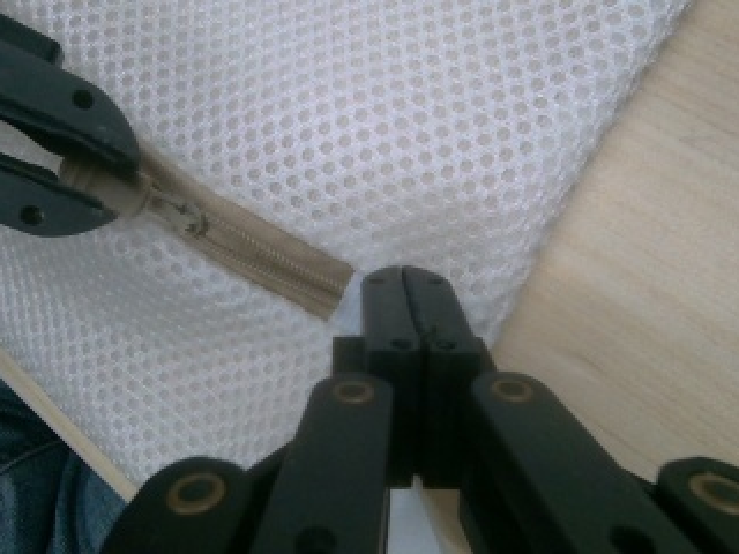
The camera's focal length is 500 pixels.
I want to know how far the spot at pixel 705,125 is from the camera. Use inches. 3.9
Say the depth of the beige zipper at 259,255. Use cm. 12.0
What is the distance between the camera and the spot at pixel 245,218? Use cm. 12.3
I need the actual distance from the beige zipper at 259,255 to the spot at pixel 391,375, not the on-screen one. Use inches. 2.3
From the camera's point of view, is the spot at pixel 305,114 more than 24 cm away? No
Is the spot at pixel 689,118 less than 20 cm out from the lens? Yes
